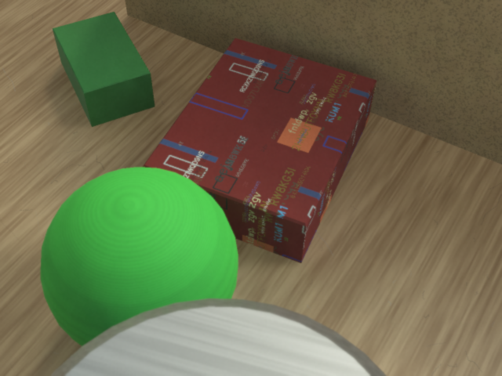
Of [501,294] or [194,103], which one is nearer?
[501,294]

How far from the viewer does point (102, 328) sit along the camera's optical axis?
19.6 centimetres

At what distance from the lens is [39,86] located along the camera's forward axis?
1.055ft

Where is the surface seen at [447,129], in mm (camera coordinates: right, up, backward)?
(86, 26, -298)

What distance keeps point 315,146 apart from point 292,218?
3.6cm

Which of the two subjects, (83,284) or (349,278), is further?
(349,278)

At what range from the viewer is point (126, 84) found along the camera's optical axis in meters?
0.296

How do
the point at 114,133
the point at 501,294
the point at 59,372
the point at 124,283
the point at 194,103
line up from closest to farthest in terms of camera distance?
the point at 59,372 < the point at 124,283 < the point at 501,294 < the point at 194,103 < the point at 114,133

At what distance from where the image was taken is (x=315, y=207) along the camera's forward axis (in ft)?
0.812

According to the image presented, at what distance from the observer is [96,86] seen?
29.1 centimetres

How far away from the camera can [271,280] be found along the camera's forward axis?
10.13 inches

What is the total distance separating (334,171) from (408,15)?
6.9 cm

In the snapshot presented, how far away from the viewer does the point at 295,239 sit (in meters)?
0.251

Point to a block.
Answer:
(104, 68)

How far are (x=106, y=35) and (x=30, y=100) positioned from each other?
4.7 cm

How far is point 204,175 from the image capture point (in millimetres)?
255

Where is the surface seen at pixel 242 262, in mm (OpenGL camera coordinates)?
(-3, -29, -262)

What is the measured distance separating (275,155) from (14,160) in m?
0.116

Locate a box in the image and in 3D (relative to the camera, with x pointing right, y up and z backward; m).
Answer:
[269, 142], at (0.007, 0.018, -0.266)
